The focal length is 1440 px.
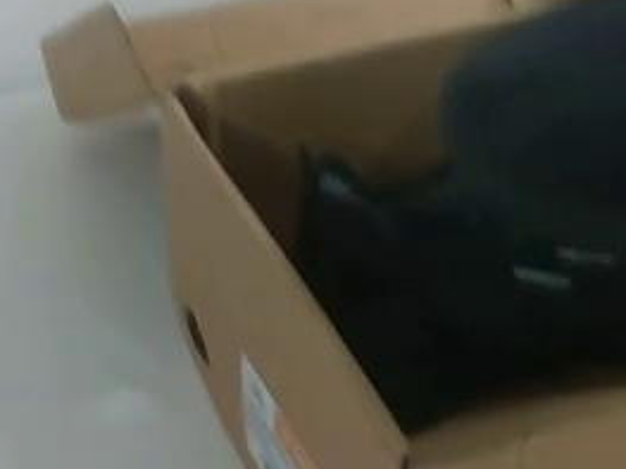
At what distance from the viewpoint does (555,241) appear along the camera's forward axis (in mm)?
559

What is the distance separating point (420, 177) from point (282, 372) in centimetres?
14.7

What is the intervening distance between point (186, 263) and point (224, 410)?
0.06 m

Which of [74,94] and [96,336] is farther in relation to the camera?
[74,94]

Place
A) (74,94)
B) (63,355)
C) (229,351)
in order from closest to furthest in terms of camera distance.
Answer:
(229,351) < (63,355) < (74,94)

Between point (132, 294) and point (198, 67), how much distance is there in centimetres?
16.7

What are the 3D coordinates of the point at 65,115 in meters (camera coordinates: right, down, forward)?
(-0.128, -0.062, 0.756)

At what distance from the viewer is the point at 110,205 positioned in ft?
2.33

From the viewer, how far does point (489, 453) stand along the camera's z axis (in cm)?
40.8

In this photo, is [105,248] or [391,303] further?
[105,248]

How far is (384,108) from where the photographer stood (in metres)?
0.60

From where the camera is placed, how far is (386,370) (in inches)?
22.11

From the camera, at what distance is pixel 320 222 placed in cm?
54.5

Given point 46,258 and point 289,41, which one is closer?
point 46,258

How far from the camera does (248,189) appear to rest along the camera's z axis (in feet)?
1.94

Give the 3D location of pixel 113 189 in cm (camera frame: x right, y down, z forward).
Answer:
(-10.0, -2.2, 72.2)

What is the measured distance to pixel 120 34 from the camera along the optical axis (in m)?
0.58

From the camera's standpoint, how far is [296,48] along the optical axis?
31.20 inches

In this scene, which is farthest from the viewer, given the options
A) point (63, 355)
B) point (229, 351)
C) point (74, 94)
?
point (74, 94)

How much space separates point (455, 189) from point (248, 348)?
0.11m

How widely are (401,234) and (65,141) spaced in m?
0.27

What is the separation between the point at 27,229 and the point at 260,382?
0.725 ft

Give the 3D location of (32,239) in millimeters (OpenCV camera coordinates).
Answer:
(-134, 2, 689)
